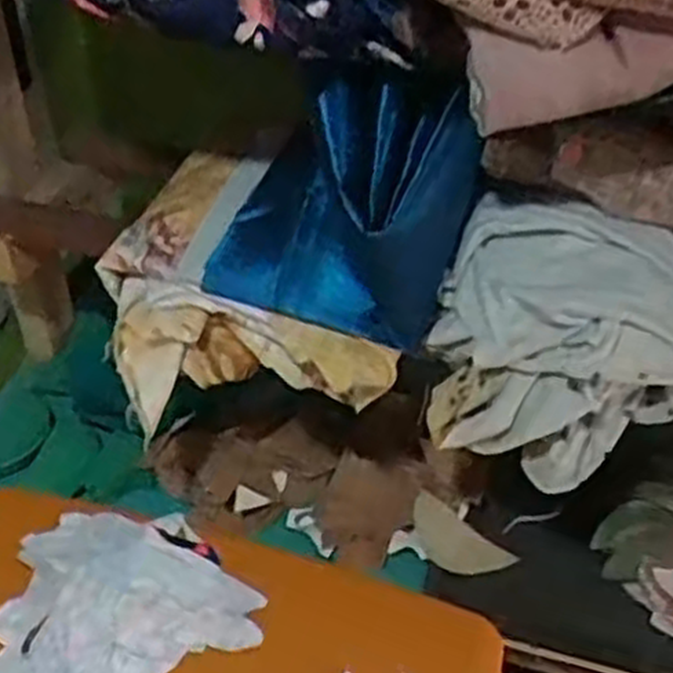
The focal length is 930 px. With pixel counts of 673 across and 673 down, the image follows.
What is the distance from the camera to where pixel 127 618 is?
2.301 feet

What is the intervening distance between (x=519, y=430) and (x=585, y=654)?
0.261 m

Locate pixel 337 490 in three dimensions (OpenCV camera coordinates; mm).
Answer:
(1, 157, 944)

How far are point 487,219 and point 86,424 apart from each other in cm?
52.4

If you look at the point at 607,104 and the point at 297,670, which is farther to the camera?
the point at 297,670

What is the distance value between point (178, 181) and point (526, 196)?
0.301m

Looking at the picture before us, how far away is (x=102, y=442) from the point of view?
999 millimetres

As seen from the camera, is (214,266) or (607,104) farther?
(214,266)

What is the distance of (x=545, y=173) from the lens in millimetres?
683

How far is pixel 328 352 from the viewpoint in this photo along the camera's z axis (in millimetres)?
709

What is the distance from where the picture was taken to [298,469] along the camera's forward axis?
0.957 m

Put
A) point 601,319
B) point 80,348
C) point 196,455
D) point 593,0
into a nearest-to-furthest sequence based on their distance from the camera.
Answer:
point 593,0, point 601,319, point 196,455, point 80,348

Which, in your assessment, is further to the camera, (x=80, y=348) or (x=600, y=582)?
(x=80, y=348)

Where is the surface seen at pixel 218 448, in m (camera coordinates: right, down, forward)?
(-0.123, 0.117, 0.964)

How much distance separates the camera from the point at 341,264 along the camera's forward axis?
703mm

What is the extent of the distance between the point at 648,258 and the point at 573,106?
0.158 metres

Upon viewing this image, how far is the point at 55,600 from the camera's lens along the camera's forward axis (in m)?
0.706

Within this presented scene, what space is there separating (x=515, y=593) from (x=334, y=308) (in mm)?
341

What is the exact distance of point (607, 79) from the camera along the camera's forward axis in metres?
0.579

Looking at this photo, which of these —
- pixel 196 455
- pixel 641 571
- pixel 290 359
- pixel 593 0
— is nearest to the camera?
pixel 593 0

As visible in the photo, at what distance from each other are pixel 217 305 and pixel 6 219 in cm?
31.8

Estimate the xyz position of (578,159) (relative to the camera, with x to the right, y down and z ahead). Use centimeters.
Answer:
(17.0, -12.4, 66.0)

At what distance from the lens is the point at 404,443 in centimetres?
103.9
